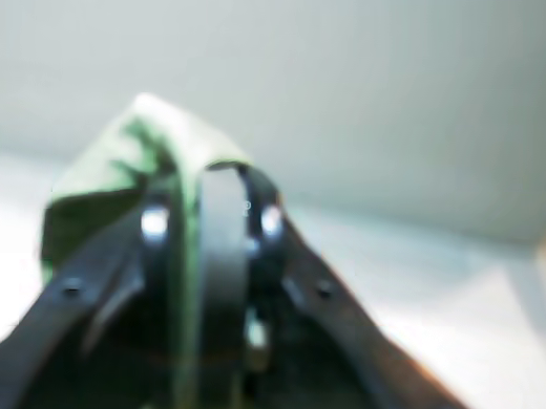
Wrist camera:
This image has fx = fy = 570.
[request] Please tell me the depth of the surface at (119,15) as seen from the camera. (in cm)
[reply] 44.6 centimeters
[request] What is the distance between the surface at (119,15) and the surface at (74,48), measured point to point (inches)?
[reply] 1.9 inches
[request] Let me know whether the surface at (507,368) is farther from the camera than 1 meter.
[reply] no
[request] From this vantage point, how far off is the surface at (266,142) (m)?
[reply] 0.549 meters
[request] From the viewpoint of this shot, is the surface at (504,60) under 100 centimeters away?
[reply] yes
